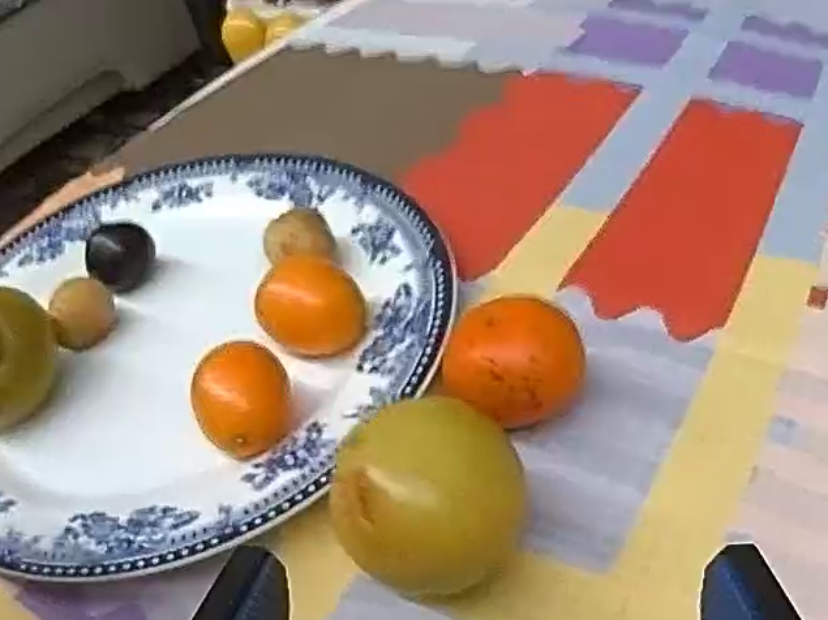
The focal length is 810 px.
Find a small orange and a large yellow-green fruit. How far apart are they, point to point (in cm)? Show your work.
Small orange: at (239, 382), depth ~ 22.1 cm
Large yellow-green fruit: at (428, 489), depth ~ 18.0 cm
Offset in the image plane ~ 6.2 cm
Depth offset = 22.1 - 18.0 = 4.1 cm
Straight-line distance = sqrt(offset in the image plane**2 + depth offset**2) = sqrt(6.2**2 + 4.1**2) = 7.4 cm
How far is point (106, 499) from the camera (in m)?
0.22
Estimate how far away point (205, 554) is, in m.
0.20
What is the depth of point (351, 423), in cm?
22.9
